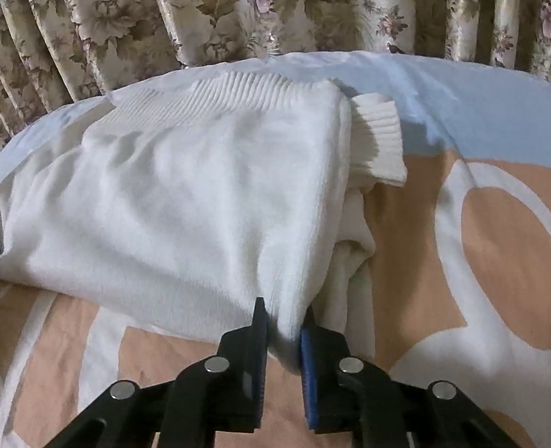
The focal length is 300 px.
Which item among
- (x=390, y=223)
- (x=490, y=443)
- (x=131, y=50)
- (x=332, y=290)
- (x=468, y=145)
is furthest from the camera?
(x=131, y=50)

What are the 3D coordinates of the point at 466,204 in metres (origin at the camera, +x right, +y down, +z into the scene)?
(0.114, -0.013, 0.156)

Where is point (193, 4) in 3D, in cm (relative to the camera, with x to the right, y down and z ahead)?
(-17.4, -46.4, 50.0)

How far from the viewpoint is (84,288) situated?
0.490 feet

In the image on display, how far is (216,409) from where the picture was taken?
0.213ft

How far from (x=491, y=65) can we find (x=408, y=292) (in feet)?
1.81

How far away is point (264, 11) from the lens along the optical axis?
1.449 feet

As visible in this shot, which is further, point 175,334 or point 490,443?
point 175,334

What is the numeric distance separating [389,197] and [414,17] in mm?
448

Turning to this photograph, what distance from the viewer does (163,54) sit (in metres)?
0.65

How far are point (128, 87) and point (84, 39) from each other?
11.02 inches

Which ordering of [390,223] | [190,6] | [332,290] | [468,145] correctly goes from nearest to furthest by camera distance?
[332,290], [390,223], [468,145], [190,6]

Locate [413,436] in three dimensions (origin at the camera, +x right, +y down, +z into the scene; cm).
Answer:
(3.7, 5.6, 6.0)

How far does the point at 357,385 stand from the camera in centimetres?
6.7

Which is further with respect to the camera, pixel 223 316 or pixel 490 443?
pixel 223 316

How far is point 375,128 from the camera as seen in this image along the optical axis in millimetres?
173

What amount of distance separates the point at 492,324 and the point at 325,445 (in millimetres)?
90

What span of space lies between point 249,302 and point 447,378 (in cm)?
9.2

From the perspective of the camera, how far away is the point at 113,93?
436mm

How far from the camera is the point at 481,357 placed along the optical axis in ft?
0.32

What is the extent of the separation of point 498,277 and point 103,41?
2.591 feet

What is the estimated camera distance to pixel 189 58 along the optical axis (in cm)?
58.4
